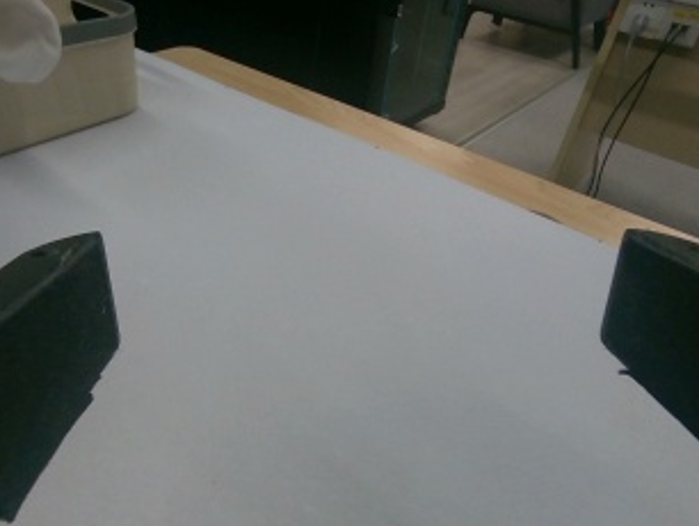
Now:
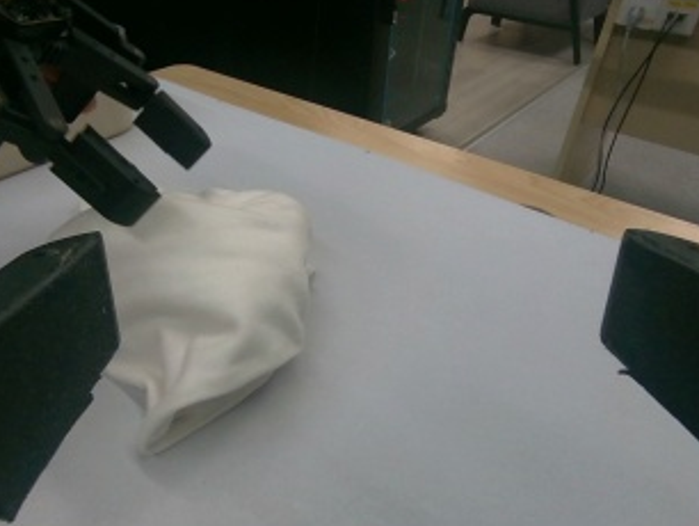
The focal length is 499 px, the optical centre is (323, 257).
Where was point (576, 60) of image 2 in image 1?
[575, 64]
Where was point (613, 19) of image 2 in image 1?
[617, 26]
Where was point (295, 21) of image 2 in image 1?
[299, 8]
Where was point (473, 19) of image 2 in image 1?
[475, 17]
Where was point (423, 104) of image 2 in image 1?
[422, 99]
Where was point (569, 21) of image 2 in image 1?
[570, 25]
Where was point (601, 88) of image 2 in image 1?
[602, 94]
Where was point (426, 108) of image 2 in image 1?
[425, 104]
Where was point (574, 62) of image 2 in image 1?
[572, 67]
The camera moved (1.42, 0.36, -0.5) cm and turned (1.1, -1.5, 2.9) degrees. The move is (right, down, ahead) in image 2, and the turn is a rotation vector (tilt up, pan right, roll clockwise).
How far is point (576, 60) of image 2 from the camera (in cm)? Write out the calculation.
Same point in image 1: (575, 64)
Lens distortion: small
Corrected for the turn = (575, 64) rotated by (-1.1, 1.5, -2.9) degrees = (580, 60)
Disparity in x = 580 - 576 = 4 px, too small to triangulate
Depth by eye: about 310.2 cm
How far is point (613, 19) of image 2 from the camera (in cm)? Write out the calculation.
Same point in image 1: (617, 26)
Lens distortion: small
Corrected for the turn = (617, 26) rotated by (-1.1, 1.5, -2.9) degrees = (620, 19)
Disparity in x = 620 - 613 = 7 px, too small to triangulate
Depth by eye: about 127.8 cm
